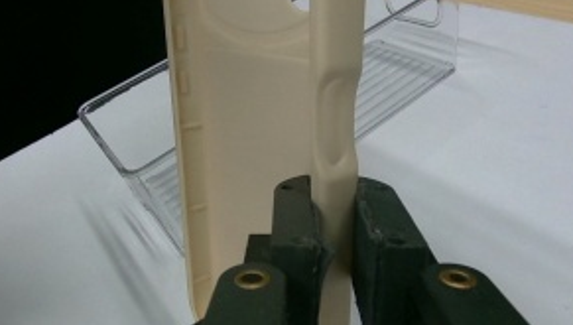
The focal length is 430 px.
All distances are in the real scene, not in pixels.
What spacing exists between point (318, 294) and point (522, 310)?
0.156 meters

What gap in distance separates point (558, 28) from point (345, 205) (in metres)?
0.348

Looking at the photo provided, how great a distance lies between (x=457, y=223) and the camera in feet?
0.751

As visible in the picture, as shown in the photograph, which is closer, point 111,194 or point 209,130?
point 209,130

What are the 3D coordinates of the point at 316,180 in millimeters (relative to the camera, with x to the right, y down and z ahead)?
(6, 4, 88)

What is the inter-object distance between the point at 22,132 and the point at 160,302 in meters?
0.424

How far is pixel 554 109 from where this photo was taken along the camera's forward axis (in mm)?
276

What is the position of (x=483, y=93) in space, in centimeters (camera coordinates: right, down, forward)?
(14.1, -4.9, 30.6)

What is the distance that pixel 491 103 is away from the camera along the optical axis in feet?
0.970

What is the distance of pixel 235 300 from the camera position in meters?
0.064

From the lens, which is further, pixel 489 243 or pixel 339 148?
pixel 489 243

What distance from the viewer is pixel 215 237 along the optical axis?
161mm

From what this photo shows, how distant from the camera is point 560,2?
0.411 metres

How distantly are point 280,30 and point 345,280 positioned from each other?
5.6cm

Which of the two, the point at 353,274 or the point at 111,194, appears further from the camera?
the point at 111,194

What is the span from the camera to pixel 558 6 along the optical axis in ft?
1.331

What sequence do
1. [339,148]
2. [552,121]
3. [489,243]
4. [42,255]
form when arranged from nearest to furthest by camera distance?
[339,148]
[489,243]
[552,121]
[42,255]

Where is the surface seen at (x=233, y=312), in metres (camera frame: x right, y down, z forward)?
(-0.008, 0.022, 0.061)

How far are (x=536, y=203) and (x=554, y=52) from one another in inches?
6.23

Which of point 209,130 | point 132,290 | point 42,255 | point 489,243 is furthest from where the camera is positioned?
point 42,255

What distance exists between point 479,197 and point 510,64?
142 mm

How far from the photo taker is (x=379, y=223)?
0.079m

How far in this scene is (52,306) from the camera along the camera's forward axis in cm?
25.3
